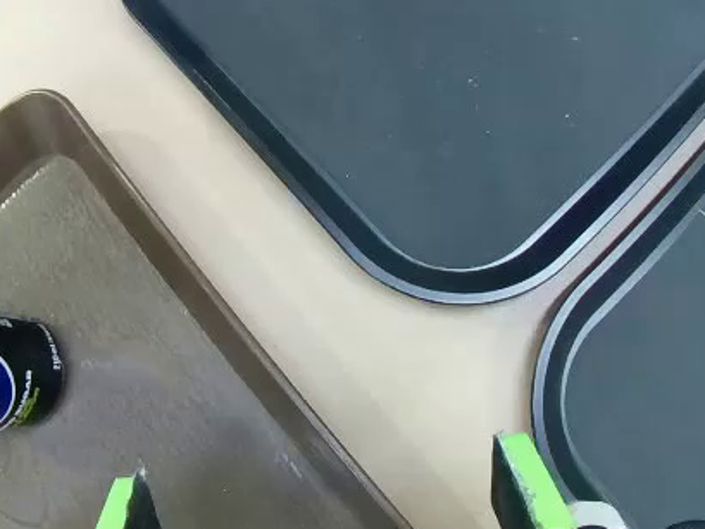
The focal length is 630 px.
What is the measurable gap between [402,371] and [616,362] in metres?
0.09

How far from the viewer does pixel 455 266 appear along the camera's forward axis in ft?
0.81

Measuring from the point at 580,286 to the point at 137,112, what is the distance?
0.683ft

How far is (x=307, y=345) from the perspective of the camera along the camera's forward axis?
24.9 cm

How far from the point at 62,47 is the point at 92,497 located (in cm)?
21.8

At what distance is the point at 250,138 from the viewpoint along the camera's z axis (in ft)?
0.85

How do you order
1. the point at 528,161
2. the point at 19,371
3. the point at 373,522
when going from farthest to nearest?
the point at 528,161 → the point at 373,522 → the point at 19,371

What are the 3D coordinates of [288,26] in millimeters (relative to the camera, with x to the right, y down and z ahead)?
(-27, -108, 269)

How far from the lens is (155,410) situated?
24.4cm

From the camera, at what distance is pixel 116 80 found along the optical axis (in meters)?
0.27

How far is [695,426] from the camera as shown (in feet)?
0.76

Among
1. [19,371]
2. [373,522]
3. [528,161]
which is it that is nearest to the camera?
[19,371]

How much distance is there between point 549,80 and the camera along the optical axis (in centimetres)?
25.7

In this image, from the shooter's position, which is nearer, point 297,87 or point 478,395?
point 478,395

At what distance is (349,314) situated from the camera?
25.0 cm

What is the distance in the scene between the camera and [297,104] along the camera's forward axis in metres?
0.26

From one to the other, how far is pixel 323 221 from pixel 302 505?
11.4 centimetres

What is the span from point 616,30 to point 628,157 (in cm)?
6.3

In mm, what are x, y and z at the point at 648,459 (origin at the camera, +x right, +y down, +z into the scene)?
(125, 80, 232)

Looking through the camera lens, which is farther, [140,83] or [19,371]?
[140,83]

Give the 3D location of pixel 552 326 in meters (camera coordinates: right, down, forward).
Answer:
(0.081, 0.025, 0.243)

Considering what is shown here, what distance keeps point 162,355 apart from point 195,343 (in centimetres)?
1.5
